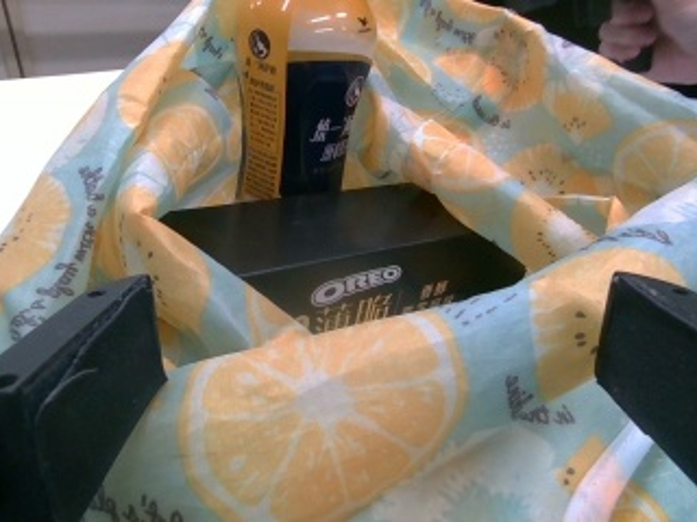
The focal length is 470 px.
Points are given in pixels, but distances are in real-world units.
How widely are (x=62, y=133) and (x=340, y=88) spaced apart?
0.271 meters

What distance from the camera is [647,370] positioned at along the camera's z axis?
79mm

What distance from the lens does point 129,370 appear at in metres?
0.077

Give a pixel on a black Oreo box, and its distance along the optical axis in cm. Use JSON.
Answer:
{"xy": [349, 255], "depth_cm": 17.9}

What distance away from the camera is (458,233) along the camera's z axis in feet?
0.661

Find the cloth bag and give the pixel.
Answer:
(327,401)

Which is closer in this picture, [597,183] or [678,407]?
[678,407]

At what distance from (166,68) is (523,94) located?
152 mm

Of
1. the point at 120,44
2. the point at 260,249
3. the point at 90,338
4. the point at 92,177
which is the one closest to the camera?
the point at 90,338

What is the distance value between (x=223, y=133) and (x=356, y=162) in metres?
0.071

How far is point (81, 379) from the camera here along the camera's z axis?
0.064m

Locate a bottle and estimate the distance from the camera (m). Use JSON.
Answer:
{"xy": [306, 98], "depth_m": 0.187}

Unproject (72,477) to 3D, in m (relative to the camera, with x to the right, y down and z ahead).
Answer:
(-0.037, 0.029, 0.062)

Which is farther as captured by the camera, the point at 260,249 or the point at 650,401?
the point at 260,249

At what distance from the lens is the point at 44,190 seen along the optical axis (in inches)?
4.79

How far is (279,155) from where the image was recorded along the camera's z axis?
20.4 cm

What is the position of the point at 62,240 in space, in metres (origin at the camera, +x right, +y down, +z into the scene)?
(-0.071, -0.005, 0.114)

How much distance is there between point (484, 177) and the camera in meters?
0.183

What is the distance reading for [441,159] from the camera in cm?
19.1

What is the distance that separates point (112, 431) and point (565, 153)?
0.201 metres
